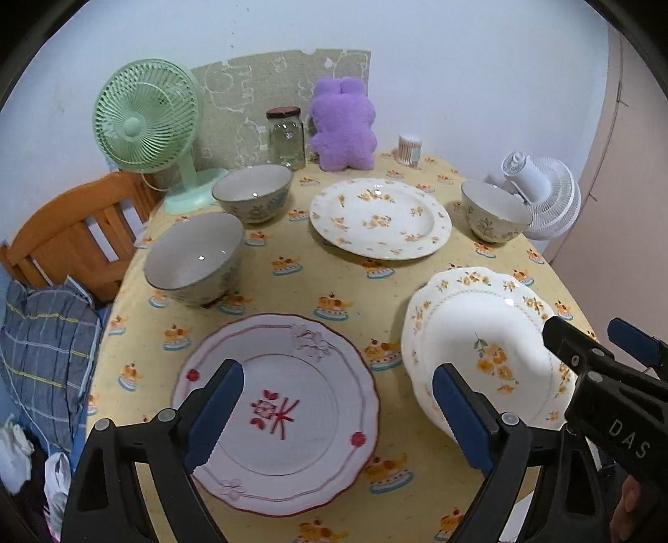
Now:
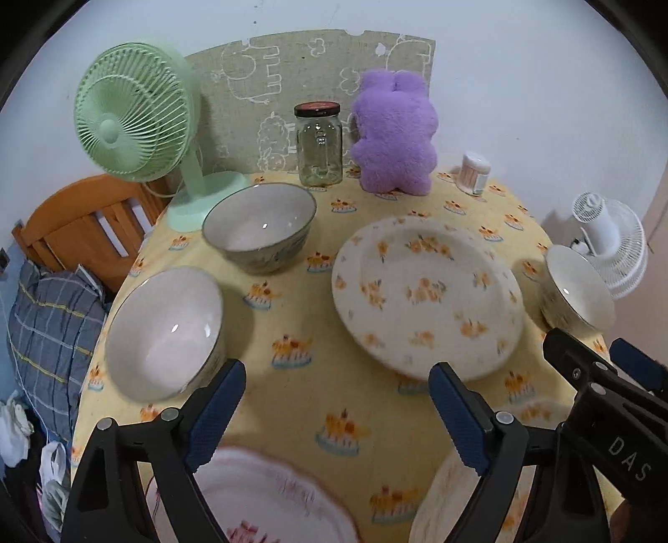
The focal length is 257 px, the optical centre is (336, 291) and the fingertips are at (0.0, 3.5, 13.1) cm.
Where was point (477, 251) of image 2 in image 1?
[412, 194]
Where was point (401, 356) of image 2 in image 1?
[364, 248]
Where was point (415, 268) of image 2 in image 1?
[367, 209]
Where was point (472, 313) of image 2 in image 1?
[413, 231]
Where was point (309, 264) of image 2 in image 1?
[290, 216]
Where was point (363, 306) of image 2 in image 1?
[333, 227]
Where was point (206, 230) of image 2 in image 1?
[215, 192]
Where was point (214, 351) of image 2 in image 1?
[230, 261]
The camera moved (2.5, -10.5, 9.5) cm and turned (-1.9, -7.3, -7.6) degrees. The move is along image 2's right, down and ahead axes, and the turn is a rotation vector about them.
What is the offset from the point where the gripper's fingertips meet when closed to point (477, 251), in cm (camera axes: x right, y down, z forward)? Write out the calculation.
In image 1: (412, 194)
Lens distortion: too large to triangulate
Estimated depth ≈ 26.9 cm
Right of the camera ≈ 16.7 cm
Down from the camera ≈ -4.8 cm
Offset = (right, down, depth) − fingertips = (16.7, -4.8, 26.9) − (0.0, 3.5, 13.1) = (16.7, -8.3, 13.8) cm
Between the fingers? no
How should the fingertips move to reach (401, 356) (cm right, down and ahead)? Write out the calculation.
In image 1: (364, 248)
Lens distortion: small
With the camera's turn undone = (364, 248) rotated by (1.9, 7.3, 7.6) degrees = (404, 244)
Parallax in y = 244 − 356 = -112 px
Pixels from centre = 244 − 291 = -47 px
Depth = (focal length × move down − pixels from centre × move ahead) / parallax = (257 × (-10.5) − (-47) × 9.5) / (-112) = (-2698.5 − (-446.5)) / (-112) = -2252 / (-112) = 20.1 cm
Right of the camera ≈ 5.2 cm
Down from the camera ≈ 5.2 cm
Offset = (right, down, depth) − fingertips = (5.2, 5.2, 20.1) − (0.0, 3.5, 13.1) = (5.2, 1.7, 7.0) cm
Between the fingers? no
